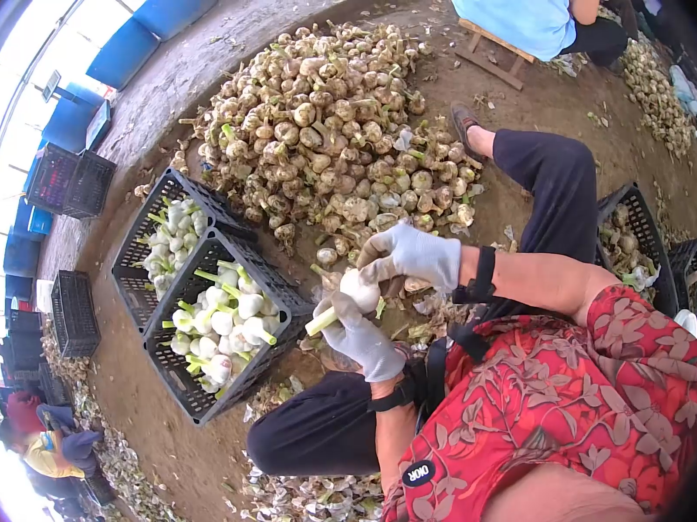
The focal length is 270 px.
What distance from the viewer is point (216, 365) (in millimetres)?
513

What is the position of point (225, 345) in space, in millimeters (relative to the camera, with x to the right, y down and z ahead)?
(-283, 199, 553)

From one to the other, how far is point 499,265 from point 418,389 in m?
0.22

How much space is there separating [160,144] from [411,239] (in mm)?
1098

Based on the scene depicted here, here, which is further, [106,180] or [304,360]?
[106,180]

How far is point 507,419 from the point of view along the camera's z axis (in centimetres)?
19.9

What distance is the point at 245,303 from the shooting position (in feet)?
1.76

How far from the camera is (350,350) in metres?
0.33

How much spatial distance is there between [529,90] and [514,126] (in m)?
0.19

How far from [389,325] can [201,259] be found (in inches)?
19.90

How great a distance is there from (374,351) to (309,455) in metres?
0.19

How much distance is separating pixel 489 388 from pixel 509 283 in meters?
0.12

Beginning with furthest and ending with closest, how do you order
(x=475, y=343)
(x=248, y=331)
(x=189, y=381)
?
(x=189, y=381) → (x=248, y=331) → (x=475, y=343)

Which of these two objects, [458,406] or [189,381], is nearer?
[458,406]

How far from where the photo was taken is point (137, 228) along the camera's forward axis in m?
0.63

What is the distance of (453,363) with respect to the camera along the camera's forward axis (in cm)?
36.1

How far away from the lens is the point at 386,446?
31.2cm

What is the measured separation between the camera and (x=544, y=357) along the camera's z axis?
214mm

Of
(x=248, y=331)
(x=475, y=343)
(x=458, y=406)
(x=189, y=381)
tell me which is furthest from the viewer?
(x=189, y=381)

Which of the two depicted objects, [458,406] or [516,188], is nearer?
[458,406]

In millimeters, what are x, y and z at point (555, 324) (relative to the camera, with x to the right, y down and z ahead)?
(312, 96, 305)

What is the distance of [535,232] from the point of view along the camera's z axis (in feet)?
1.15

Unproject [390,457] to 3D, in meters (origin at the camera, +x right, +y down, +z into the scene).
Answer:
(0.062, 0.280, 0.304)
